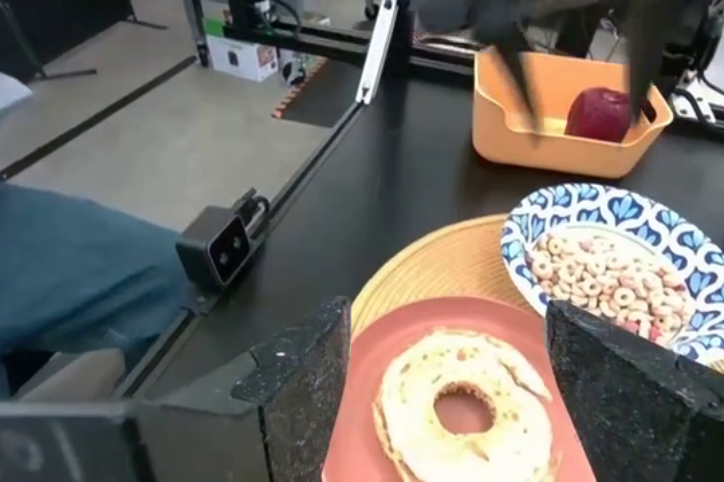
**Question:** Scanning the gripper right-to-left across the camera view, does it line up with the dark red apple after or before crossing where it is now?
**Answer:** before

**Question:** Would a small rightward shift of the gripper, as seen by the wrist camera, take it toward or away from the dark red apple?
**Answer:** toward

